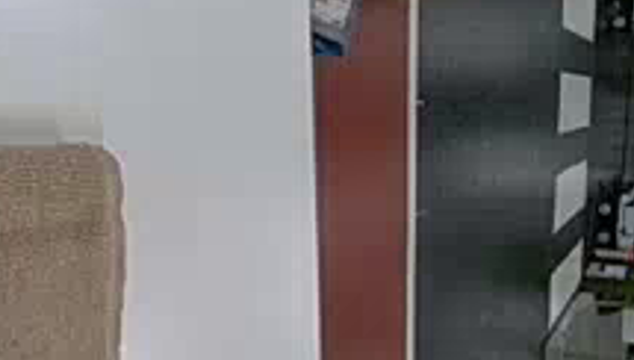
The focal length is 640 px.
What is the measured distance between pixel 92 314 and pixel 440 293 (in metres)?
3.414

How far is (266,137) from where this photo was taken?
456 mm

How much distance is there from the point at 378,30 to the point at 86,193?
2.497 meters

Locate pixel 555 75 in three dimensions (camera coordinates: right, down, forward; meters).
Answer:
(2.081, -0.918, 6.162)

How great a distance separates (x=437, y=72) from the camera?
3347mm

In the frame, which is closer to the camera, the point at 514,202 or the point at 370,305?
the point at 370,305

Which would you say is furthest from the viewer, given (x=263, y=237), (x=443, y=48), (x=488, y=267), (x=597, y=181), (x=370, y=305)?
(x=597, y=181)

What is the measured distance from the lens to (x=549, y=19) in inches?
230.74

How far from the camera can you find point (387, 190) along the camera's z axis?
2849mm

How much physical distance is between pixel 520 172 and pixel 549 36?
144.4cm

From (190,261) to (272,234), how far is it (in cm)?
9.1

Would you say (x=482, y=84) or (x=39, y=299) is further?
(x=482, y=84)

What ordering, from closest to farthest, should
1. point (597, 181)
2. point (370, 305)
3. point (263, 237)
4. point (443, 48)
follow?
point (263, 237), point (370, 305), point (443, 48), point (597, 181)

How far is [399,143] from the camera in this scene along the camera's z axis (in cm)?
294.2

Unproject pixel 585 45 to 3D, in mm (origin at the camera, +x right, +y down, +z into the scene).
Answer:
(2863, -1444, 7603)

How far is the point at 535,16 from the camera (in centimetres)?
532.5

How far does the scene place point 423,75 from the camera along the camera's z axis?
3.174 m

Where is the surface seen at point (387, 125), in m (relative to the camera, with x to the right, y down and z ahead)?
(0.286, -0.227, 2.816)

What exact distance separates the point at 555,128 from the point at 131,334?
6.389m

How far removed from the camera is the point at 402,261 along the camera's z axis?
9.945ft

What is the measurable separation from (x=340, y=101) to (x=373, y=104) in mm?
290

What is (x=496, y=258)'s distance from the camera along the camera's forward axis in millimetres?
4693

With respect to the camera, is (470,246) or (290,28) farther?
(470,246)
